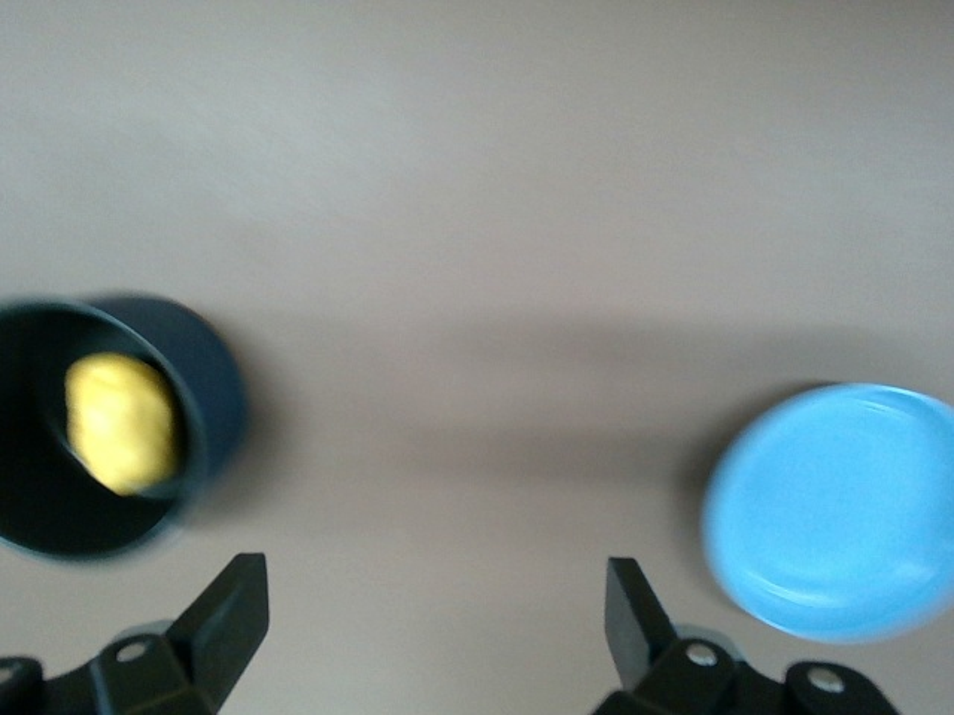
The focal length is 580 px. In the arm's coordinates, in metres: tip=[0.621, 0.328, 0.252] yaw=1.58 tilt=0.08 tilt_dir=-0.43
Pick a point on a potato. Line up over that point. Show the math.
Potato: pixel (119, 423)
Going straight down, the gripper lands at: (473, 376)
Offset right in the image: about -0.230 m
Offset up in the image: about -0.019 m
Image right, in the arm's axes = (cos(yaw), sin(yaw)) = (cos(1.58), sin(1.58)) = (-0.009, 1.000)
Image up, in the arm's axes = (-sin(yaw), cos(yaw)) = (-1.000, -0.009)
Move = offset right * image right + offset up * image up = -0.230 * (-0.009, 1.000) + (-0.019) * (-1.000, -0.009) = (0.021, -0.230) m
Target = tip + move = (0.621, 0.328) + (0.021, -0.230) = (0.642, 0.098) m
Distance to move = sqrt(0.021^2 + (-0.230)^2) = 0.231 m
Lined up before moving (within 0.02 m)? 0.231 >= 0.02, so no
